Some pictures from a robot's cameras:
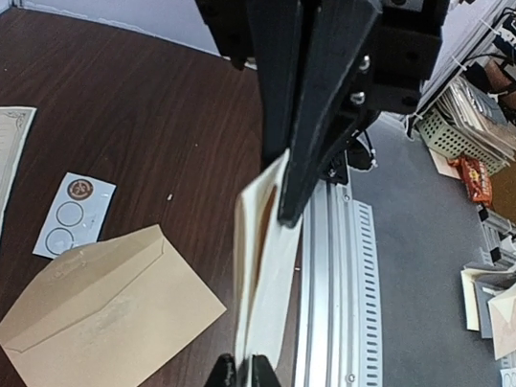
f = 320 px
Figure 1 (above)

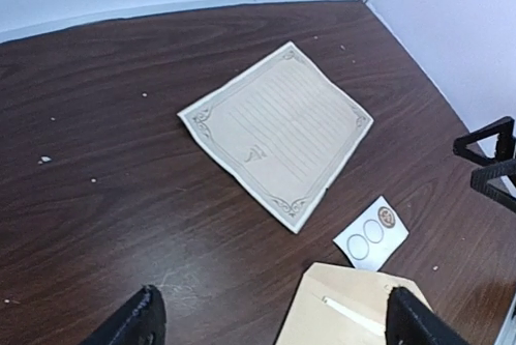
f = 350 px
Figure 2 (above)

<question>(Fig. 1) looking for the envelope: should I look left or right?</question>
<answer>left</answer>
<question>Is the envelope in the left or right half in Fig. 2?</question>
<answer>right</answer>
